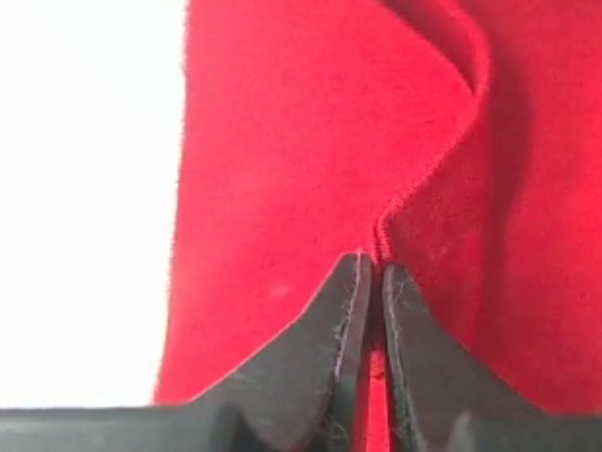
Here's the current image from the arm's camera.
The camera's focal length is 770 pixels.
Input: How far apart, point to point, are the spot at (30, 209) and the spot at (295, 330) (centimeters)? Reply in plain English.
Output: The direct distance between the spot at (30, 209) and the spot at (295, 330) works out to 20.0 centimeters.
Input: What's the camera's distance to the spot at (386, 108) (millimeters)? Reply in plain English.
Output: The distance from the camera to the spot at (386, 108) is 189 millimeters.
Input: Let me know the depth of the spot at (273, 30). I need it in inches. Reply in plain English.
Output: Relative to the camera, the spot at (273, 30) sits at a depth of 7.9 inches.
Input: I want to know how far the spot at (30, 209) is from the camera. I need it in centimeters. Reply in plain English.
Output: Relative to the camera, the spot at (30, 209) sits at a depth of 28.1 centimeters.
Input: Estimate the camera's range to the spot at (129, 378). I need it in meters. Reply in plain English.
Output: The z-distance from the camera to the spot at (129, 378) is 0.267 meters.
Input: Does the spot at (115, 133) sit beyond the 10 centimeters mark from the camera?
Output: Yes
